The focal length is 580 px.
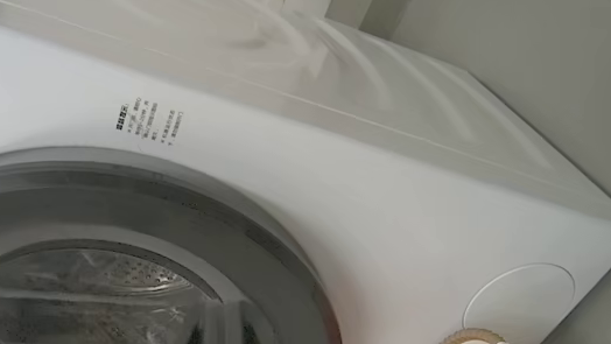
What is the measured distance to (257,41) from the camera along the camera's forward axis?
0.638m

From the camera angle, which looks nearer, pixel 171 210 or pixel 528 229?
pixel 171 210

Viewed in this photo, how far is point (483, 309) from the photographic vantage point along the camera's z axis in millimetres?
592

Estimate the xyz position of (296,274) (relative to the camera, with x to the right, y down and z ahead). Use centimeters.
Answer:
(-0.8, 8.6, 48.4)

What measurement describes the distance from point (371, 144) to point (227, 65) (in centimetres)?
13.9

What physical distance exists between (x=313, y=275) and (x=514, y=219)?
0.189 metres

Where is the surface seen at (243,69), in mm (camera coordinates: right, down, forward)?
(-57, -89, 523)

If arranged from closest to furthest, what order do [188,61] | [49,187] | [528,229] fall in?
[49,187], [188,61], [528,229]

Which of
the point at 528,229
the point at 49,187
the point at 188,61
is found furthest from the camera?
the point at 528,229

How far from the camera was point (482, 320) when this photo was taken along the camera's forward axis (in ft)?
1.961

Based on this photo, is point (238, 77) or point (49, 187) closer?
point (49, 187)

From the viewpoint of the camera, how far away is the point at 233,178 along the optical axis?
1.578ft

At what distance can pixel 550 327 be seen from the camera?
617 mm

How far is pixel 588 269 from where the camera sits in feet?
1.938

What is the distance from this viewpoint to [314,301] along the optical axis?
1.642 ft

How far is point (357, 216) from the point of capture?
20.36 inches

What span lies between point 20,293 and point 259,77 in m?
0.301

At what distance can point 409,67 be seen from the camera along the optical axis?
2.802 feet

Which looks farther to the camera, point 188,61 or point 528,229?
point 528,229

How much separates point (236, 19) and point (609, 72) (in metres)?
0.424

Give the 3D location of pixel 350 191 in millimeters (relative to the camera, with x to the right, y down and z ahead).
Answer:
(35, 18, 505)

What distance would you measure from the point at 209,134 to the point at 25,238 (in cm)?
17.7

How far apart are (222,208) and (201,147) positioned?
5.5cm
